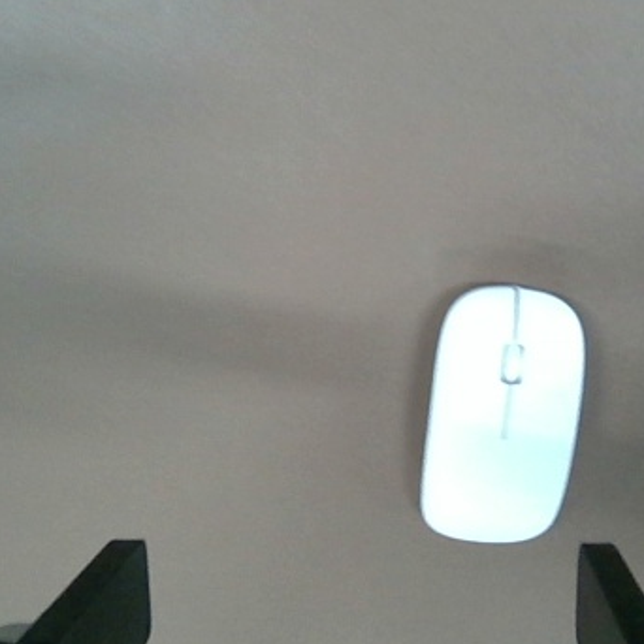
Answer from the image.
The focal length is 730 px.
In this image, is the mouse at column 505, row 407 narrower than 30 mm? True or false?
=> False
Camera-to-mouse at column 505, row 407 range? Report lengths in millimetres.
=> Roughly 279 mm
